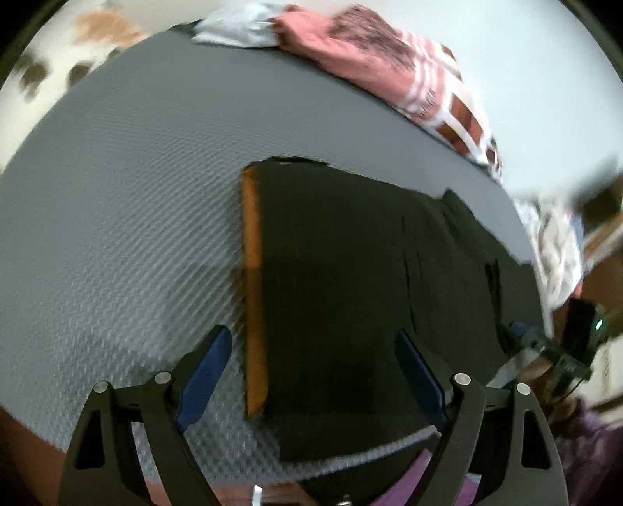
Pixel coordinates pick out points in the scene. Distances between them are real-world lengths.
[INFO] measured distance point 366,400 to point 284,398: 43 mm
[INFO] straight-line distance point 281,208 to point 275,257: 25 mm
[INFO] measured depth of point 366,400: 106 mm
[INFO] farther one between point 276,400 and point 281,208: Point 281,208
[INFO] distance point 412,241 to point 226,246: 124 mm
